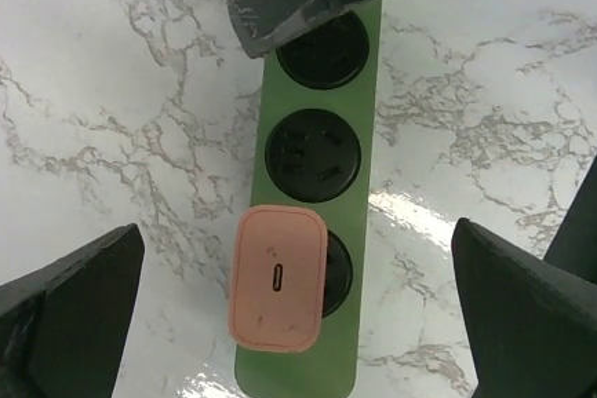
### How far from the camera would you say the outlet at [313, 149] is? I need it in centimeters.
20.9

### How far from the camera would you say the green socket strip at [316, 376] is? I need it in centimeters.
19.4

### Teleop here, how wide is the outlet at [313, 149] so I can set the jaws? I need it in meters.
0.036

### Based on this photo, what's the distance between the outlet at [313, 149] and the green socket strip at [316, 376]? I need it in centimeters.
8.4

